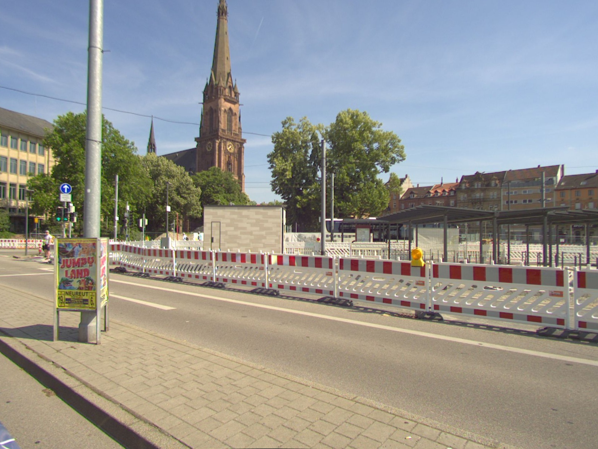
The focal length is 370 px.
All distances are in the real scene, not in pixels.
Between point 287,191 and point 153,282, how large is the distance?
4593 cm

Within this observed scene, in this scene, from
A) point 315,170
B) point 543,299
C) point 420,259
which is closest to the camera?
point 543,299

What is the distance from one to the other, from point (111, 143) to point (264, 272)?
49.7 metres

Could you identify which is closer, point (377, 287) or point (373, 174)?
point (377, 287)

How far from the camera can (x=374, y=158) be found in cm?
5714

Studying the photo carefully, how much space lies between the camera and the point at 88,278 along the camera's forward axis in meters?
12.7

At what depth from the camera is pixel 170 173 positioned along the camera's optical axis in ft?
216

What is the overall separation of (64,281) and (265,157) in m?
52.8

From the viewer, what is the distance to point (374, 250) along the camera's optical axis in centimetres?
2228

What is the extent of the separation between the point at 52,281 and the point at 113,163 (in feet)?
161

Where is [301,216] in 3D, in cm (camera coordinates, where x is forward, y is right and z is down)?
(5963, 41, -128)

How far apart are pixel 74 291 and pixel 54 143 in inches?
2171

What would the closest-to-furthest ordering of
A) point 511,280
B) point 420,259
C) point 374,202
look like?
point 511,280 < point 420,259 < point 374,202

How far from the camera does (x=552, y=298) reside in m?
11.3

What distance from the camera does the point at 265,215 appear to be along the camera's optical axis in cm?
1721

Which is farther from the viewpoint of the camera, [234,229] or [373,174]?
[373,174]

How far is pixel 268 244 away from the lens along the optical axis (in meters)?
17.2

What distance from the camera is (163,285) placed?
11275 millimetres

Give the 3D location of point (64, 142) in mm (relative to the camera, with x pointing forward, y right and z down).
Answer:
(55983, -36845, -12518)

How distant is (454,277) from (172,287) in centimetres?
785

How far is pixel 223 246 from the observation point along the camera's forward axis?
1726cm

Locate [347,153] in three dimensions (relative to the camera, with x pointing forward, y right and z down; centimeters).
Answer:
(5715, 734, -1037)

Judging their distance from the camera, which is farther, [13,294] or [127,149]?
[127,149]
